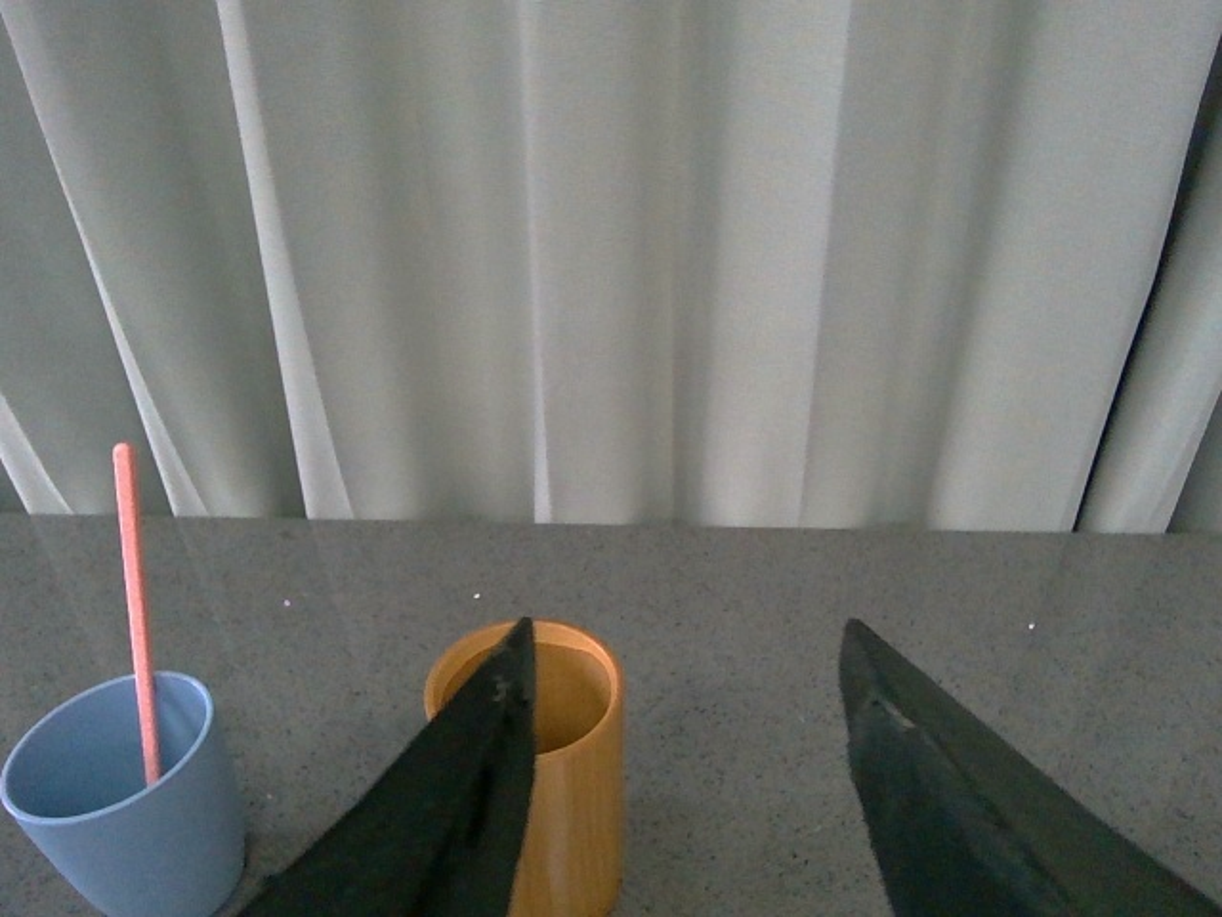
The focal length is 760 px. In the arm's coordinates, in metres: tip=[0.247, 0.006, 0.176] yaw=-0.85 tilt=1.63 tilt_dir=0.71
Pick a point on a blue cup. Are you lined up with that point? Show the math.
Blue cup: at (146, 851)
Where the gripper would land if it went straight down: below the image
Gap right in the image: about -0.204 m
Gap up in the image: about 0.126 m
Image right, in the arm's axes = (cos(yaw), sin(yaw)) = (cos(-0.85), sin(-0.85)) = (0.660, -0.751)
Image up, in the arm's axes = (-sin(yaw), cos(yaw)) = (0.751, 0.660)
Move = gap right * image right + gap up * image up = -0.204 * (0.660, -0.751) + 0.126 * (0.751, 0.660) = (-0.040, 0.236) m
New position = tip + move = (0.247, 0.006) + (-0.040, 0.236) = (0.207, 0.242) m
Distance to move = sqrt((-0.040)^2 + 0.236^2) = 0.239 m
Lined up (within 0.02 m)? 0.239 >= 0.02, so no
